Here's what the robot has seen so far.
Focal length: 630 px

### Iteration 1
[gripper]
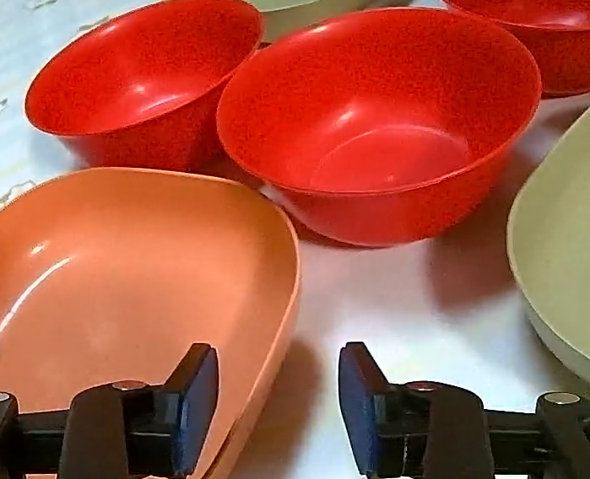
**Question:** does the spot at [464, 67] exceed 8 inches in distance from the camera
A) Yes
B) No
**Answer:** A

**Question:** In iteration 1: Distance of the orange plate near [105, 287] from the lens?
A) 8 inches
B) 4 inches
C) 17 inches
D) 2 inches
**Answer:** A


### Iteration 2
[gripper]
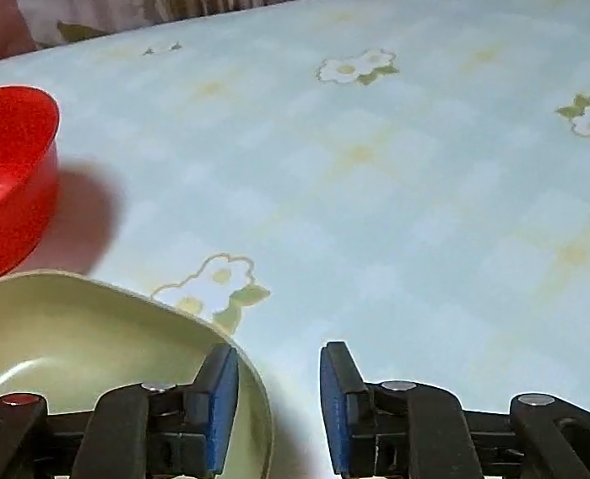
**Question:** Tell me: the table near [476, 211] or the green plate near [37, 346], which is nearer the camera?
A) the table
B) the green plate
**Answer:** B

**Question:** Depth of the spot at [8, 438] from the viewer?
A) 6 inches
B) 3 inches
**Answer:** B

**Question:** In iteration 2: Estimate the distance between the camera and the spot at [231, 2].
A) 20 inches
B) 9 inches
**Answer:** A


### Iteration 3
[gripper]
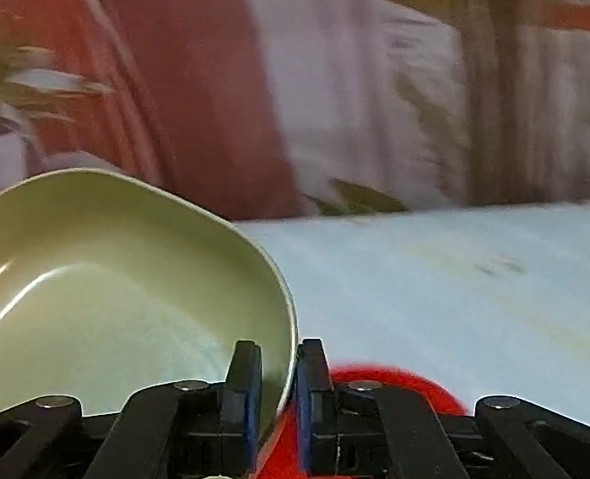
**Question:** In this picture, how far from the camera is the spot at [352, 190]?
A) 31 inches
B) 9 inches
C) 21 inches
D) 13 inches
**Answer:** C

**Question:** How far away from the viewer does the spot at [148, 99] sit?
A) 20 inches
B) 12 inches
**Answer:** A


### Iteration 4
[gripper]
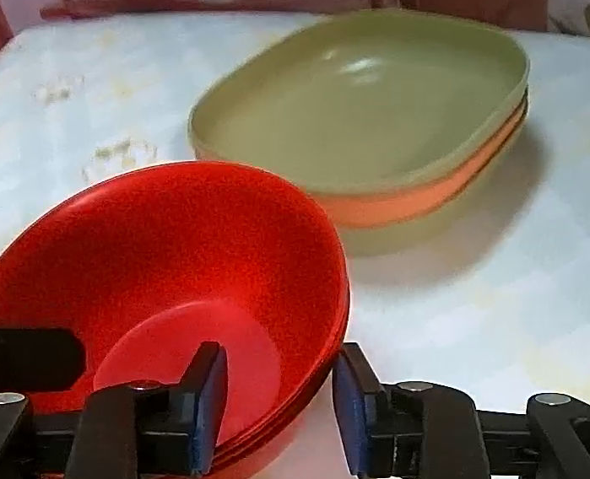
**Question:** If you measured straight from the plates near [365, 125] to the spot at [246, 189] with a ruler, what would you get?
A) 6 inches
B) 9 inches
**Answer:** A

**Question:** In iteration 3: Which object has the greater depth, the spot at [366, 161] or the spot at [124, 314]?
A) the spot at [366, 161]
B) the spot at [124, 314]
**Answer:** A

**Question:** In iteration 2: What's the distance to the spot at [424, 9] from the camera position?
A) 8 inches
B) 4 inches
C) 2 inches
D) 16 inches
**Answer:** D

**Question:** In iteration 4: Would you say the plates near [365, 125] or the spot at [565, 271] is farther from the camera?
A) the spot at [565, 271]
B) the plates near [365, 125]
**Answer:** B

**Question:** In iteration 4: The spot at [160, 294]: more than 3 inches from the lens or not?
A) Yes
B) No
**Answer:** A

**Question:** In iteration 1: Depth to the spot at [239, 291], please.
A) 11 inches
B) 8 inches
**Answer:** B

